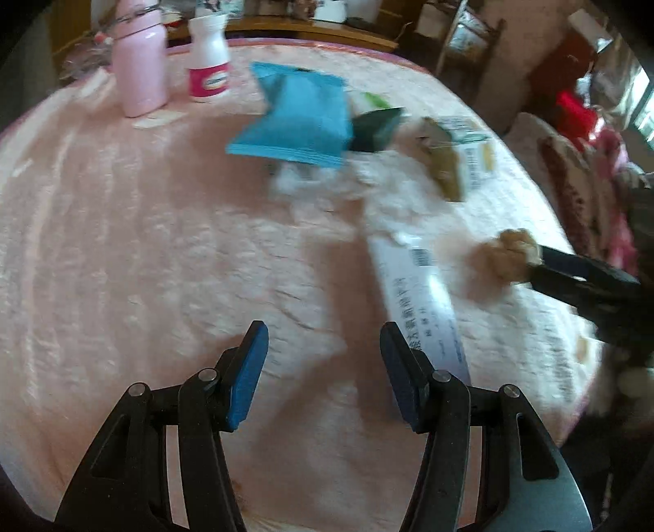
> What's the additional depth of the long white printed box seen at (421,303) compared with the surface at (224,416) (inches)?
around 2.9 inches
> The surface at (303,455) — depth (inches)?
around 3.8 inches
> distance from camera to the surface at (452,281) (inches)?
around 6.4 inches
> Between the surface at (348,210) and the surface at (133,285), which is nearer the lens?
the surface at (133,285)
> Tell me the distance from the viewpoint to the surface at (204,190). Use inches.
around 6.1 inches
> Depth estimate for the surface at (400,384), please. Use inches.
around 3.2 inches
